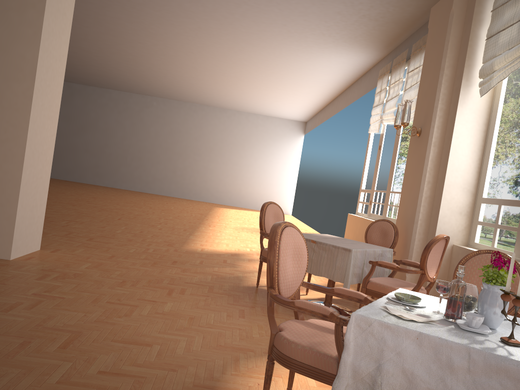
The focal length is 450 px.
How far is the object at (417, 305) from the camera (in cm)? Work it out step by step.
Endpoints: (386, 297), (426, 307)
Physical size ≈ 18.3 cm
Size in pixels = √((426 - 386)² + (307 - 297)²) = 41 px
Depth = focal length · physical size / size in pixels = 450 · 18.3 / 41 = 200.9 cm
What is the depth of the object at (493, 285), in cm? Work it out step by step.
Endpoints: (498, 251), (490, 328)
Physical size ≈ 30.9 cm
Size in pixels = √((498 - 490)² + (328 - 251)²) = 77 px
Depth = focal length · physical size / size in pixels = 450 · 30.9 / 77 = 180.6 cm
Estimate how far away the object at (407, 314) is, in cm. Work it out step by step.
Endpoints: (381, 306), (442, 318)
Physical size ≈ 23.9 cm
Size in pixels = √((442 - 381)² + (318 - 306)²) = 62 px
Depth = focal length · physical size / size in pixels = 450 · 23.9 / 62 = 173.5 cm
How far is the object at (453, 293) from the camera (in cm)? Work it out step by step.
Endpoints: (463, 265), (451, 321)
Physical size ≈ 22.9 cm
Size in pixels = √((463 - 451)² + (321 - 265)²) = 57 px
Depth = focal length · physical size / size in pixels = 450 · 22.9 / 57 = 180.8 cm
